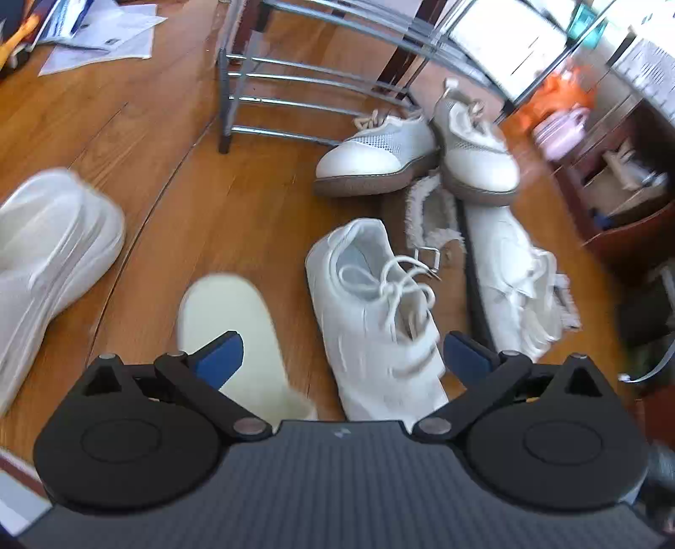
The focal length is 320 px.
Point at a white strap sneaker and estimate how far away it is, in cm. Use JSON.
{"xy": [373, 313], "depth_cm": 25.5}
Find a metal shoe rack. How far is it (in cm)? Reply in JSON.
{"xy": [418, 37], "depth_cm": 35.2}
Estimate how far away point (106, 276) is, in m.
0.238
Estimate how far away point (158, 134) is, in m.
0.329
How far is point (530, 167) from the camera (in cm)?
89.1
